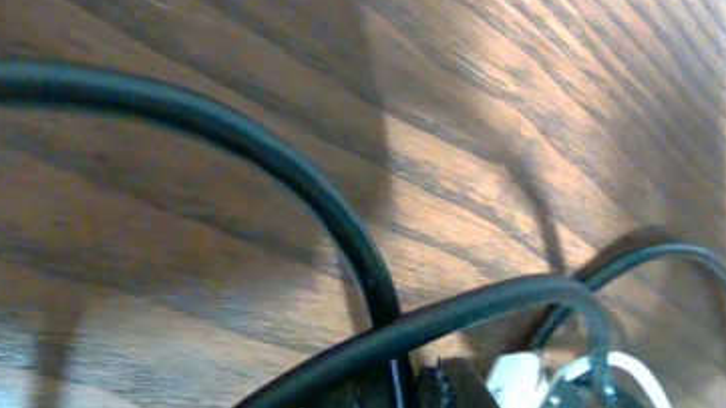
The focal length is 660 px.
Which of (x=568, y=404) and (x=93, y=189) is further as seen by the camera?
(x=568, y=404)

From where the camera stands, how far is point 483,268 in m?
0.14

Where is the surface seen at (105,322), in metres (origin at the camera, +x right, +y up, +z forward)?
(-0.036, -0.017, 0.096)

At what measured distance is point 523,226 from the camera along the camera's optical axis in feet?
0.48

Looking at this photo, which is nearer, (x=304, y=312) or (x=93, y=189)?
(x=93, y=189)

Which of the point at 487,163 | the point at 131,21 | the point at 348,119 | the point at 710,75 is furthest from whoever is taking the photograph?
the point at 710,75

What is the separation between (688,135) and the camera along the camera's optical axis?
0.580ft

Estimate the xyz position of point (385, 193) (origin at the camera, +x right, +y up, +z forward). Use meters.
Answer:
(0.004, 0.002, 0.119)

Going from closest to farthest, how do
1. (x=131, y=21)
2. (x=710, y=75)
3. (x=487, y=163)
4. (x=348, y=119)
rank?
(x=131, y=21) → (x=348, y=119) → (x=487, y=163) → (x=710, y=75)

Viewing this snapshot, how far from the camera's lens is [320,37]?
101 mm

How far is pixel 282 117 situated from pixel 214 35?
0.055ft

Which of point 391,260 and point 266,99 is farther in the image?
point 391,260

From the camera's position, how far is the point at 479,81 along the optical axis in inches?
4.86

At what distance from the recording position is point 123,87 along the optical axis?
0.279 feet

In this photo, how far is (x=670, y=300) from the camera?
0.20 m

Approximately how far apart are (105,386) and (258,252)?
0.095 feet

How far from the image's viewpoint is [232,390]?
0.11 metres

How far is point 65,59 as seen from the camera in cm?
8.1

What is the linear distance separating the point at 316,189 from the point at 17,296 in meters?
0.04

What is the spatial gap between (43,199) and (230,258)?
0.03m

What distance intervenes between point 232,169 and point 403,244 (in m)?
0.04

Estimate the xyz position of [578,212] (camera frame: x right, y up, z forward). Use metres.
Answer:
(0.052, -0.002, 0.156)
